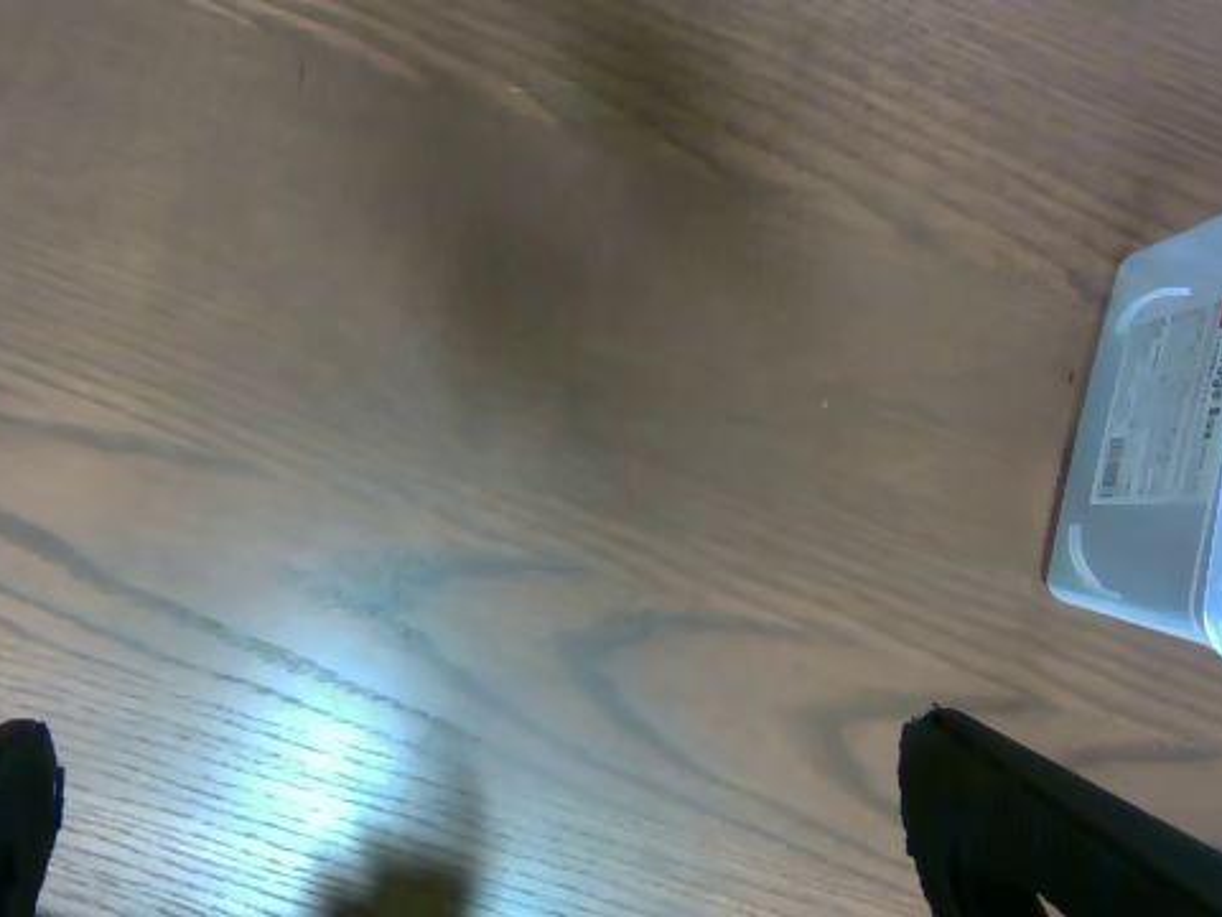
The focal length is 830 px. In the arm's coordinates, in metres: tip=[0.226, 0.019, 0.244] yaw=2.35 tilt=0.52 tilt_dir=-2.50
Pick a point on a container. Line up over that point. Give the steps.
Container: at (1182, 556)
Where the gripper would land: (454, 576)
Error right in the image ≈ 0.251 m
Error up in the image ≈ 0.015 m
Image right, in the arm's axes = (cos(yaw), sin(yaw)) = (cos(2.35), sin(2.35)) = (-0.703, 0.711)
Image up, in the arm's axes = (-sin(yaw), cos(yaw)) = (-0.711, -0.703)
Move = error right * image right + error up * image up = 0.251 * (-0.703, 0.711) + 0.015 * (-0.711, -0.703) = (-0.187, 0.168) m
New position = tip + move = (0.226, 0.019) + (-0.187, 0.168) = (0.039, 0.187) m
Distance to move = sqrt((-0.187)^2 + 0.168^2) = 0.251 m
Lined up already (within 0.02 m)? 0.251 >= 0.02, so no
